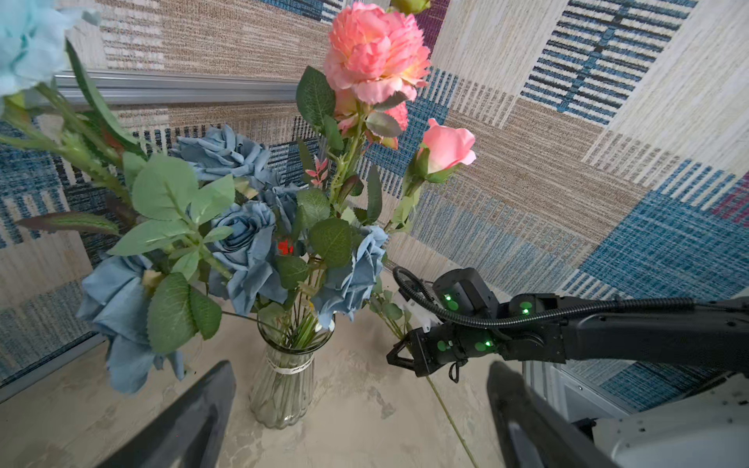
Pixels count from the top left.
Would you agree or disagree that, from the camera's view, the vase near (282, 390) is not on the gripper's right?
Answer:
agree
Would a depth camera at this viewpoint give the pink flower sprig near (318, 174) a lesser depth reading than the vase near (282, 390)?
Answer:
yes
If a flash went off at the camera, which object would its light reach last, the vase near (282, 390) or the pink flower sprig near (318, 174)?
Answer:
the vase
